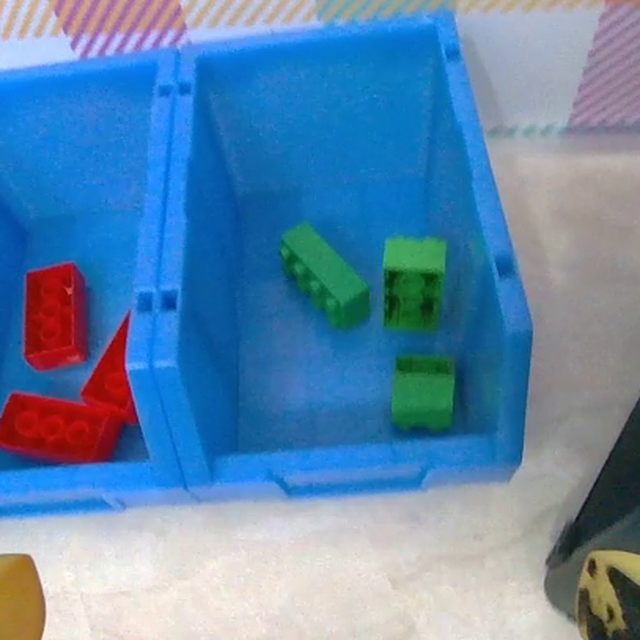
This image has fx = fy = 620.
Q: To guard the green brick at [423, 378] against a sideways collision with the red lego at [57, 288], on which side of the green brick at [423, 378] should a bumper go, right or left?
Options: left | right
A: left
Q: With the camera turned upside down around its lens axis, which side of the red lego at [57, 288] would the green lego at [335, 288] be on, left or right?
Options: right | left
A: left
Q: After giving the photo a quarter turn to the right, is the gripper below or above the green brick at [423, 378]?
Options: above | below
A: above
